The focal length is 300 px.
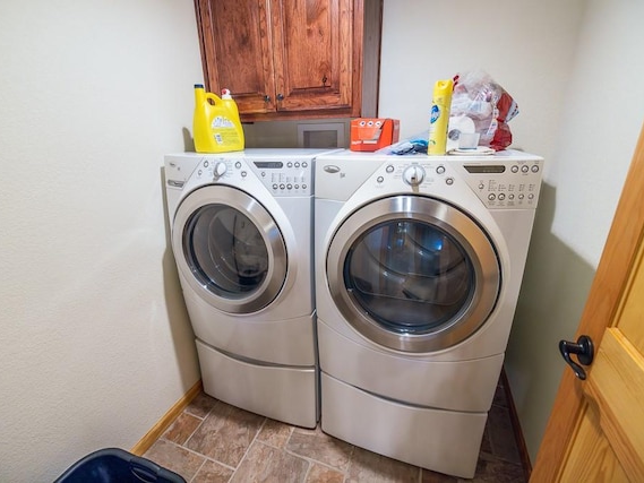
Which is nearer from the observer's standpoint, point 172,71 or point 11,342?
point 11,342

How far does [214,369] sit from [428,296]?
43.4 inches

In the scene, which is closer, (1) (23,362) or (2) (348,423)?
(1) (23,362)

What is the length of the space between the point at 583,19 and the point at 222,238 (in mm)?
1707

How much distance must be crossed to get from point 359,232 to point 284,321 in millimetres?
512

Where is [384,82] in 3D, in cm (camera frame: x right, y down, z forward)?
(32, -81, 150)

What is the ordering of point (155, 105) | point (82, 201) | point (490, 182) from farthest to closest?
point (155, 105)
point (82, 201)
point (490, 182)

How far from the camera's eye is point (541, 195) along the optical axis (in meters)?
1.36

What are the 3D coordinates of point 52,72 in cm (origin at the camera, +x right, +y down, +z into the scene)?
(-80, -50, 87)

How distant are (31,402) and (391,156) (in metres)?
1.36

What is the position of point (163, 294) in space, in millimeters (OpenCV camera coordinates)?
(-717, 241, 1330)

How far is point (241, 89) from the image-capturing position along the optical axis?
1352 millimetres

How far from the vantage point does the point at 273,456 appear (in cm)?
130

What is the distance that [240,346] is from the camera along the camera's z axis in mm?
1326

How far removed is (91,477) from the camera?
99cm

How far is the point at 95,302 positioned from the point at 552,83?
204 centimetres

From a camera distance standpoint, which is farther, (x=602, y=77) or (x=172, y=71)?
(x=172, y=71)

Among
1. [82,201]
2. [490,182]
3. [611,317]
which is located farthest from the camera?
[82,201]

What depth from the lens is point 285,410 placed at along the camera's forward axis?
140 cm

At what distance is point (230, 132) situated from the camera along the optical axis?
4.20 ft

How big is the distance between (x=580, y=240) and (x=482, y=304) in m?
0.43

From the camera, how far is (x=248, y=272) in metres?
1.28

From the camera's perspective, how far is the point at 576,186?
1.05m
